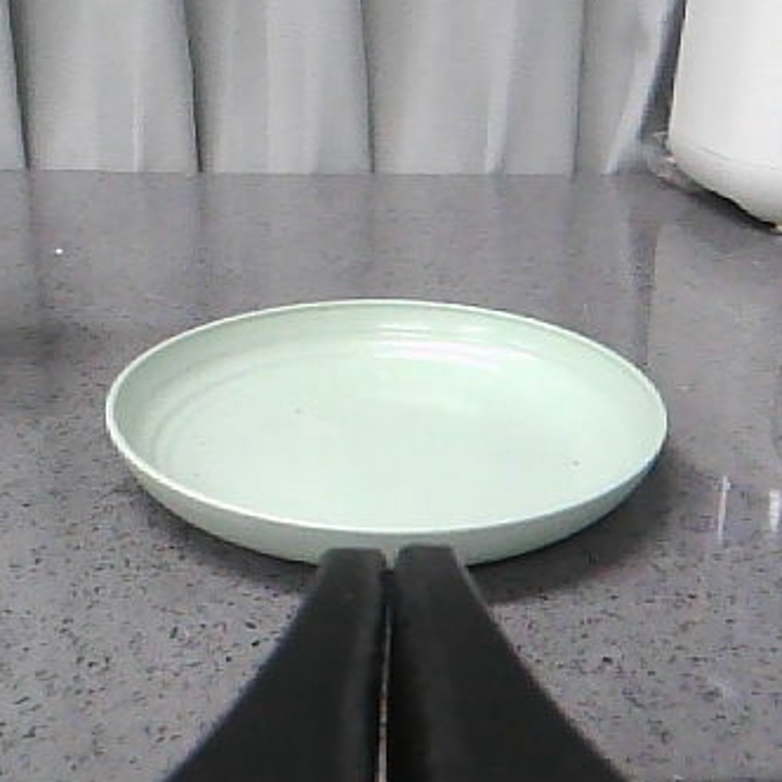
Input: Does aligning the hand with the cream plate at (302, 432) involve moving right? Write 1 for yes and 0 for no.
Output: 0
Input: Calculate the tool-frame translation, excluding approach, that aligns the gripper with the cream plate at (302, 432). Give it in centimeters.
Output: left 3, down 12
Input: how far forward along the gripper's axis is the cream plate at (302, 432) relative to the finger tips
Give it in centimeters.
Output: 30
